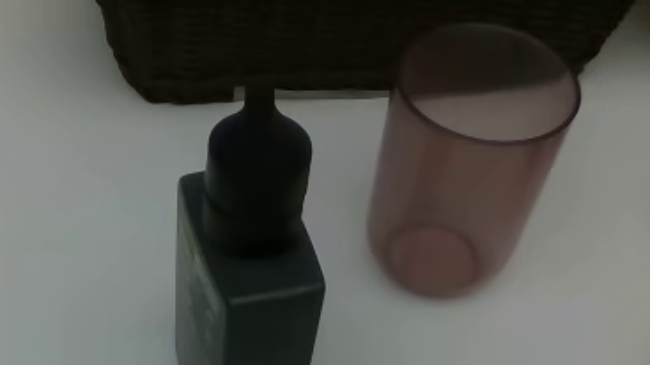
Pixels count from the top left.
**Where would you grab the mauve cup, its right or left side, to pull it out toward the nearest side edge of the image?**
right

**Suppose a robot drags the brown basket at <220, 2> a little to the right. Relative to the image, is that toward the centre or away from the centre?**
toward the centre

